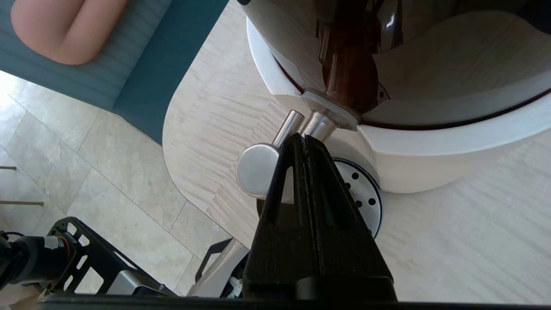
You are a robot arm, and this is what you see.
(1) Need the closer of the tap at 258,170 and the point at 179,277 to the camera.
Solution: the tap at 258,170
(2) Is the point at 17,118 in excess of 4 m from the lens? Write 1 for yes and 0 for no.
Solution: 0
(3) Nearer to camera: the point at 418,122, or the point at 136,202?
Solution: the point at 418,122
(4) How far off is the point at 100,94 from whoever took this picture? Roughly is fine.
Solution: about 1.0 m
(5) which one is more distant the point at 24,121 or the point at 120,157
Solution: the point at 24,121
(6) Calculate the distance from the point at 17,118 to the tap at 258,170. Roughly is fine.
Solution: about 2.9 m
